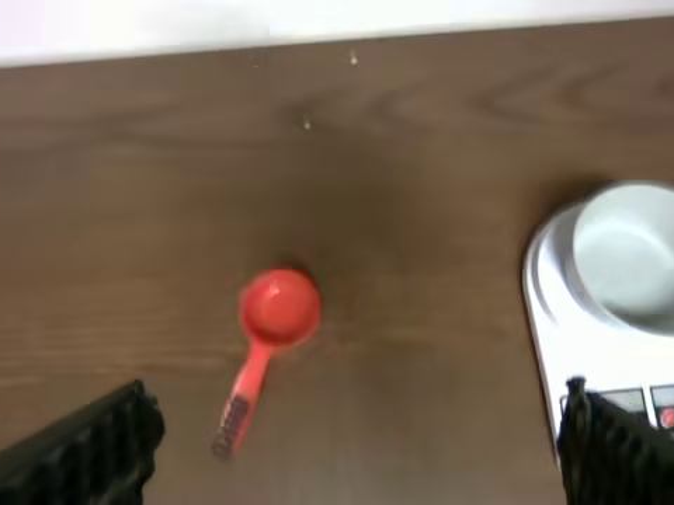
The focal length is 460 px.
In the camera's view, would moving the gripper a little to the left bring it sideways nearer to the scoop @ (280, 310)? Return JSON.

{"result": "yes"}

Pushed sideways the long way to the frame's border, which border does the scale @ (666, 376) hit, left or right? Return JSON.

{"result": "left"}

